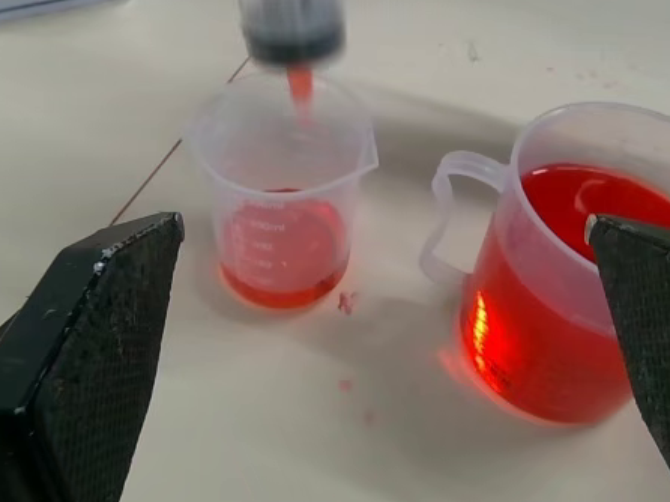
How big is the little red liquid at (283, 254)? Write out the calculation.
Real size ≈ 5.9 cm
Opposite edges: (223, 254), (347, 254)
Size in pixels = 347 - 223 = 124 px
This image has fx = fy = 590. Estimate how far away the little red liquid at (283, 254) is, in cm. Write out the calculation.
Depth = focal length · real size / size in pixels = 590 · 5.9 / 124 = 28.1 cm
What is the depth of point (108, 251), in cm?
7.6
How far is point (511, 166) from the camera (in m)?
0.20
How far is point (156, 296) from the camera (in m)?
0.09
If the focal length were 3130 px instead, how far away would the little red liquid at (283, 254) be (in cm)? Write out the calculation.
Depth = focal length · real size / size in pixels = 3130 · 5.9 / 124 = 148.9 cm
